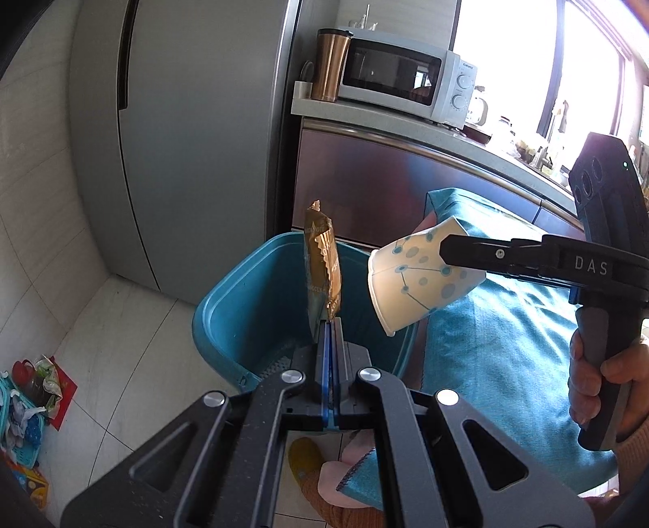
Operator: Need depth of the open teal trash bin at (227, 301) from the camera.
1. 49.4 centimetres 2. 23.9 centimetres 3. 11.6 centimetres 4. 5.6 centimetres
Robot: 2
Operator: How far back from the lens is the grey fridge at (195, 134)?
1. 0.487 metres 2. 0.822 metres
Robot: 1
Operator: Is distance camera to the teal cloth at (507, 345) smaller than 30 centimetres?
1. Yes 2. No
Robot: 1
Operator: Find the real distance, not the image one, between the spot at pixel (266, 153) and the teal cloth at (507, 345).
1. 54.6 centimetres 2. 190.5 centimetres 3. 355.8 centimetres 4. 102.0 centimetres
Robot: 1
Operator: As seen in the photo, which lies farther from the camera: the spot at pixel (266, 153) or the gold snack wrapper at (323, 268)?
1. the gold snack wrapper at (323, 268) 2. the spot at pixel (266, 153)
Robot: 2
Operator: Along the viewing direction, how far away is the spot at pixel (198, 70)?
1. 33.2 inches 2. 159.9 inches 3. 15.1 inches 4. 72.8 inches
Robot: 3
